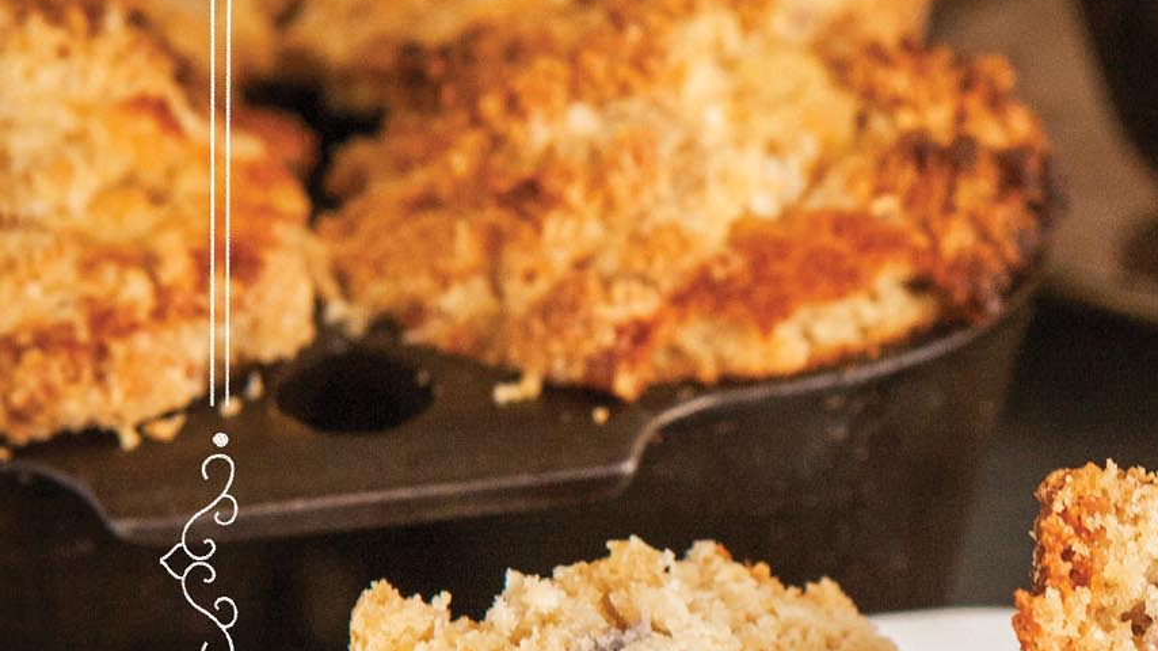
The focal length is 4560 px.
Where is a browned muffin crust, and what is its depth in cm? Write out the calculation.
Position in the image: (681, 191)
Opposite edges: (334, 197), (1044, 181)
Span in pixels = sqrt((1044 - 334)^2 + (197 - 181)^2) = 710 px
Real span ≈ 8.2 cm
Depth = focal length * real span / span in pixels = 4560 * 8.2 / 710 = 52.7 cm
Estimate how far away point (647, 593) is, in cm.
45.9
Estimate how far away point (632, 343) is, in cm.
50.8
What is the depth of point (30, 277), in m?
0.506
